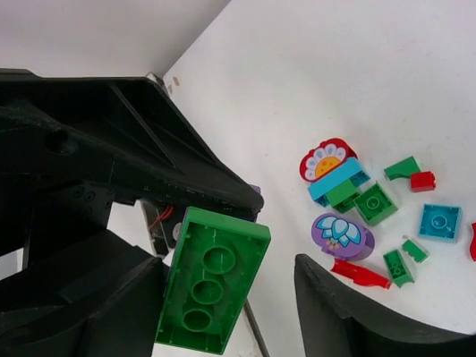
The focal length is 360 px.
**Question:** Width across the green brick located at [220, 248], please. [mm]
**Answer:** 32 mm

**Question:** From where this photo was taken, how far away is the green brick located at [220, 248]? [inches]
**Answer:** 5.3 in

